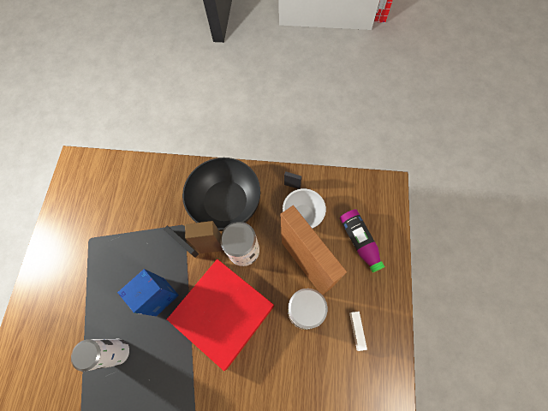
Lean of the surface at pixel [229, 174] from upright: 50 deg
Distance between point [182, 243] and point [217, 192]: 159 millimeters
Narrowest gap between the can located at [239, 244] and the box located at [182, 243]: 67 millimeters
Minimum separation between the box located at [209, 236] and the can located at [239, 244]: 8 millimeters
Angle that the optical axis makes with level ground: 70 deg
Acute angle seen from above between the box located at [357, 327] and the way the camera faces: 3 deg
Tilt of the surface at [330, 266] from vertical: 90 deg
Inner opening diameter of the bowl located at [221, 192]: 174 millimeters
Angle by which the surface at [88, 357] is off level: 0 deg
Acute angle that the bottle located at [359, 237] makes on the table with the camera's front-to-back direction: 19 deg
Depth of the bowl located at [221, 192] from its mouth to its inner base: 55 millimeters
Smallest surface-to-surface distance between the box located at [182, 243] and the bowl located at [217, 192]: 47 millimeters
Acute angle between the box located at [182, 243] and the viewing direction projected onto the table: 45 deg
